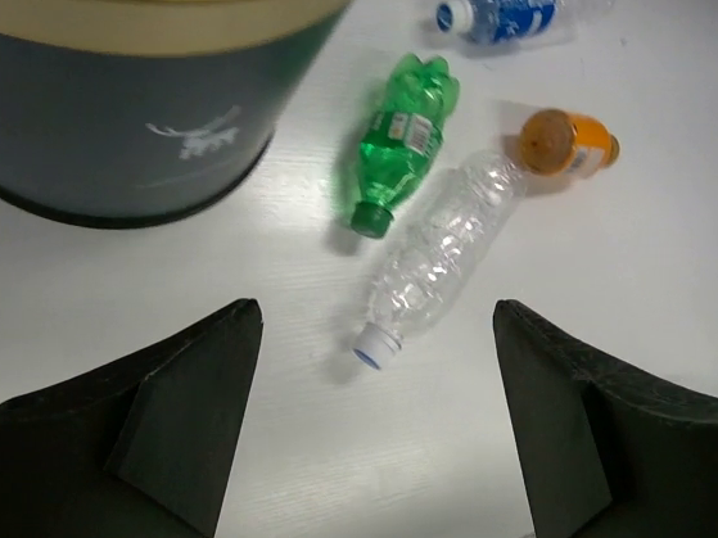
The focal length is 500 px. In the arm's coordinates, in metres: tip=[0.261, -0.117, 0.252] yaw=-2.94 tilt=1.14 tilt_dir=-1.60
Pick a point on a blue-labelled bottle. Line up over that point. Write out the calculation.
Blue-labelled bottle: pixel (538, 5)
Going straight down, the gripper lands at: (239, 334)
Gap right in the image: about 0.248 m
Gap up in the image: about 0.308 m
Image right, in the arm's axes = (cos(yaw), sin(yaw)) = (cos(-2.94), sin(-2.94)) = (-0.980, -0.200)
Image up, in the arm's axes = (-sin(yaw), cos(yaw)) = (0.200, -0.980)
Move = gap right * image right + gap up * image up = 0.248 * (-0.980, -0.200) + 0.308 * (0.200, -0.980) = (-0.181, -0.351) m
Target = tip + move = (0.261, -0.117) + (-0.181, -0.351) = (0.080, -0.468) m
Length of the move = sqrt((-0.181)^2 + (-0.351)^2) = 0.395 m
Lined up already (within 0.02 m)? 0.395 >= 0.02, so no
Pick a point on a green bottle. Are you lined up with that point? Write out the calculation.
Green bottle: pixel (401, 143)
Going straight down, the gripper lands at: (239, 334)
Gap right in the image: about 0.104 m
Gap up in the image: about 0.144 m
Image right, in the arm's axes = (cos(yaw), sin(yaw)) = (cos(-2.94), sin(-2.94)) = (-0.980, -0.200)
Image up, in the arm's axes = (-sin(yaw), cos(yaw)) = (0.200, -0.980)
Move = gap right * image right + gap up * image up = 0.104 * (-0.980, -0.200) + 0.144 * (0.200, -0.980) = (-0.073, -0.162) m
Target = tip + move = (0.261, -0.117) + (-0.073, -0.162) = (0.188, -0.279) m
Length of the move = sqrt((-0.073)^2 + (-0.162)^2) = 0.178 m
Lined up (within 0.02 m)? 0.178 >= 0.02, so no
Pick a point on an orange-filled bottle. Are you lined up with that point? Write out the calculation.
Orange-filled bottle: pixel (561, 143)
Going straight down, the gripper lands at: (239, 334)
Gap right in the image: about 0.265 m
Gap up in the image: about 0.172 m
Image right, in the arm's axes = (cos(yaw), sin(yaw)) = (cos(-2.94), sin(-2.94)) = (-0.980, -0.200)
Image up, in the arm's axes = (-sin(yaw), cos(yaw)) = (0.200, -0.980)
Move = gap right * image right + gap up * image up = 0.265 * (-0.980, -0.200) + 0.172 * (0.200, -0.980) = (-0.225, -0.222) m
Target = tip + move = (0.261, -0.117) + (-0.225, -0.222) = (0.036, -0.339) m
Length of the move = sqrt((-0.225)^2 + (-0.222)^2) = 0.316 m
Lined up (within 0.02 m)? 0.316 >= 0.02, so no
